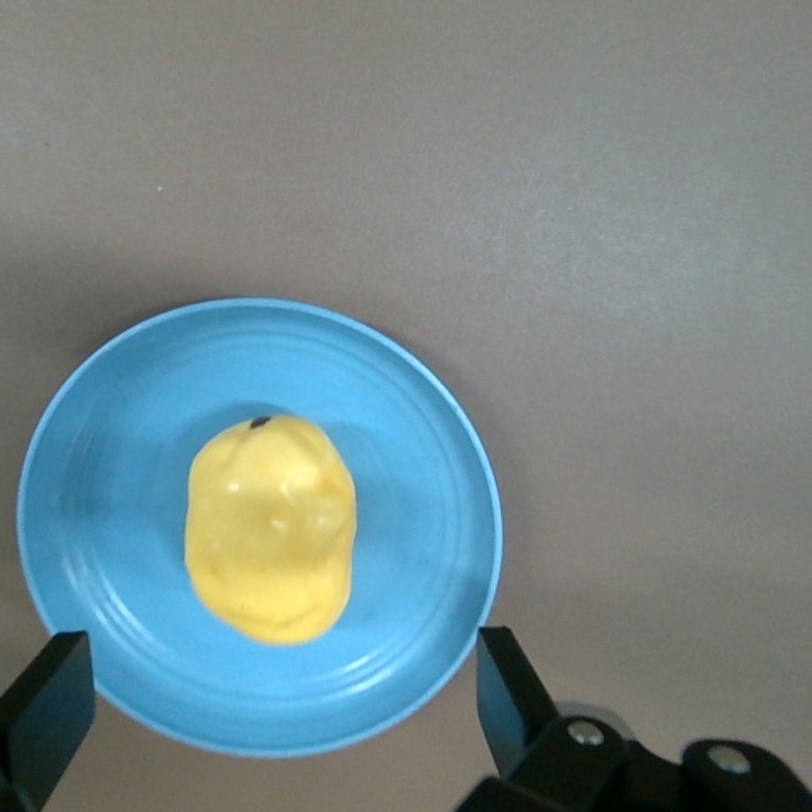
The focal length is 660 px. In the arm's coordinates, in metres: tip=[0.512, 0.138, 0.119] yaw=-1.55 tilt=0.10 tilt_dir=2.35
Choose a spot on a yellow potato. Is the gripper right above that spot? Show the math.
Yellow potato: at (268, 526)
Going straight down, the gripper lands at: (310, 542)
Gap right in the image ≈ -0.014 m
Gap up in the image ≈ 0.006 m
Image right, in the arm's axes = (cos(yaw), sin(yaw)) = (cos(-1.55), sin(-1.55)) = (0.021, -1.000)
Image up, in the arm's axes = (-sin(yaw), cos(yaw)) = (1.000, 0.021)
Move = gap right × image right + gap up × image up = -0.014 × (0.021, -1.000) + 0.006 × (1.000, 0.021) = (0.006, 0.014) m
Goal = tip + move = (0.512, 0.138) + (0.006, 0.014) = (0.518, 0.152) m
Length of the move = √(0.006² + 0.014²) = 0.015 m
Lined up (within 0.02 m)? 0.015 < 0.02, so yes
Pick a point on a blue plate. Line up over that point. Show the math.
Blue plate: at (88, 506)
Going straight down, the gripper lands at: (310, 542)
Gap right in the image ≈ -0.098 m
Gap up in the image ≈ -0.002 m
Image right, in the arm's axes = (cos(yaw), sin(yaw)) = (cos(-1.55), sin(-1.55)) = (0.021, -1.000)
Image up, in the arm's axes = (-sin(yaw), cos(yaw)) = (1.000, 0.021)
Move = gap right × image right + gap up × image up = -0.098 × (0.021, -1.000) + (-0.002) × (1.000, 0.021) = (-0.004, 0.098) m
Goal = tip + move = (0.512, 0.138) + (-0.004, 0.098) = (0.508, 0.236) m
Length of the move = √((-0.004)² + 0.098²) = 0.098 m
Already lined up (within 0.02 m)? 0.098 ≥ 0.02, so no
